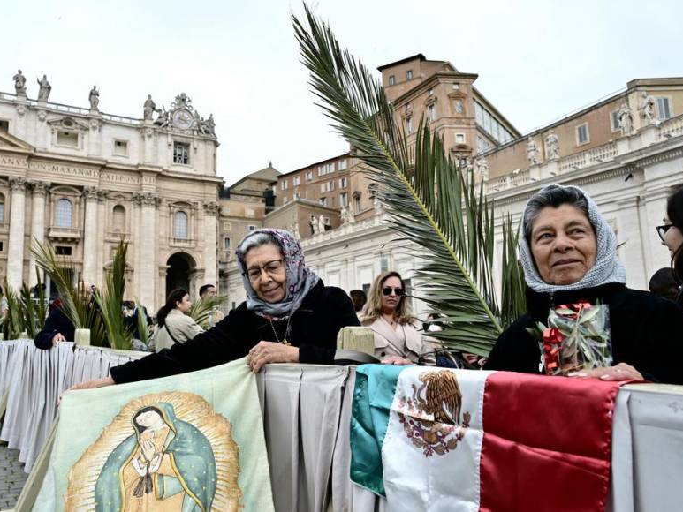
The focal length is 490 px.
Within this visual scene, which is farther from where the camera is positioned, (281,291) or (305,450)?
(281,291)

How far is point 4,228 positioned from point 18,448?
4072 centimetres

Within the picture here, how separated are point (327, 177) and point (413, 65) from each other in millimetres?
16976

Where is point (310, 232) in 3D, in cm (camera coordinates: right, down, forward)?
(-310, -230, 4832)

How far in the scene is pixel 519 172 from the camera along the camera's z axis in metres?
24.5

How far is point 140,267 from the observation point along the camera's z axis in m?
43.3

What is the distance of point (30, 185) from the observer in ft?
130

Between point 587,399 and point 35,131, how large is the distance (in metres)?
49.4

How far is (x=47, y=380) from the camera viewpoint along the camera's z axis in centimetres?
508

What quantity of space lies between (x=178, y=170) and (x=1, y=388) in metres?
42.2

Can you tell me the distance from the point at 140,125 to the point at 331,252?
2408cm

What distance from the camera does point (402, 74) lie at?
42.7 m

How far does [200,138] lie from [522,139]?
3164cm

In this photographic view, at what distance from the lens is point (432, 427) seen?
5.02 ft

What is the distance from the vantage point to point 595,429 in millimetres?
1131

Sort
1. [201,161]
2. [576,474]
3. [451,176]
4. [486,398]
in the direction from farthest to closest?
[201,161] → [451,176] → [486,398] → [576,474]

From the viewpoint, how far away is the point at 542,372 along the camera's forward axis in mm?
1753

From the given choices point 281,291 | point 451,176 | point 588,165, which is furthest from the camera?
point 588,165

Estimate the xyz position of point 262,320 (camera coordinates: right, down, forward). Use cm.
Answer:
(-42, 34, 261)

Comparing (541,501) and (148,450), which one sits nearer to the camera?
(541,501)

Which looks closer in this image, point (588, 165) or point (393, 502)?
point (393, 502)

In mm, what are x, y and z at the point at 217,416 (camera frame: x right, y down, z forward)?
(-531, 686, 2077)

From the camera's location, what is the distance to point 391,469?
5.26ft
